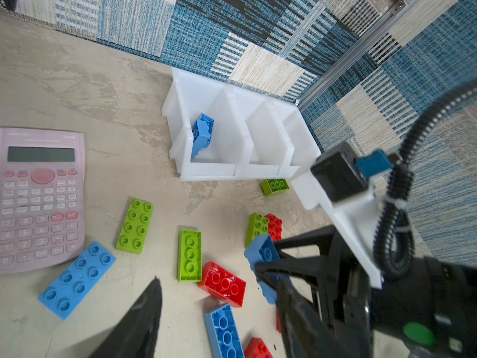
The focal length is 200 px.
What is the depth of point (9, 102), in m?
0.27
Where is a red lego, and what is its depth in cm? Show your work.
Pixel: (221, 283)
Opposite edges: (202, 272), (243, 296)
Size in the image = √((243 − 202)² + (296 − 272)²) = 48 px
Physical size ≈ 6.9 cm
Distance from the camera = focal length × physical size ÷ size in the image = 200 × 6.9 ÷ 48 = 28.8 cm
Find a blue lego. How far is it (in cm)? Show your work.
Pixel: (63, 295)
Opposite edges: (66, 269), (90, 290)
Size in the image = √((90 − 66)² + (290 − 269)²) = 32 px
Physical size ≈ 3.0 cm
Distance from the camera = focal length × physical size ÷ size in the image = 200 × 3.0 ÷ 32 = 18.8 cm
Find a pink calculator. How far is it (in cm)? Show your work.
Pixel: (37, 236)
Opposite edges: (36, 268), (38, 129)
Size in the image = √((38 − 36)² + (268 − 129)²) = 139 px
Physical size ≈ 15.3 cm
Distance from the camera = focal length × physical size ÷ size in the image = 200 × 15.3 ÷ 139 = 22.0 cm
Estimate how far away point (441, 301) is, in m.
0.13
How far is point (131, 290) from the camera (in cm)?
24.2
